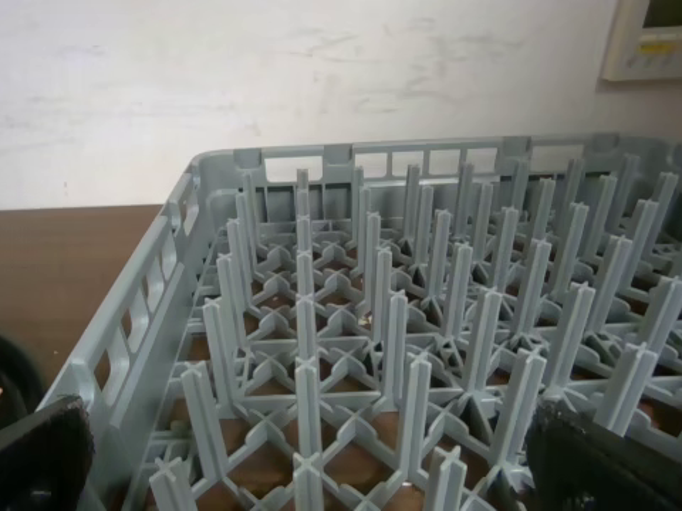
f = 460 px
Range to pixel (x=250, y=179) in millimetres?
483
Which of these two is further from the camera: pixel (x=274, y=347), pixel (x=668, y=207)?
pixel (x=668, y=207)
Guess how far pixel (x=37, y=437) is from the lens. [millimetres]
74
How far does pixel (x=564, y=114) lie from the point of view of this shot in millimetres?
609
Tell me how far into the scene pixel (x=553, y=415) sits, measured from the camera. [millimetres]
90
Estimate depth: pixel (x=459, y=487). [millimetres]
174
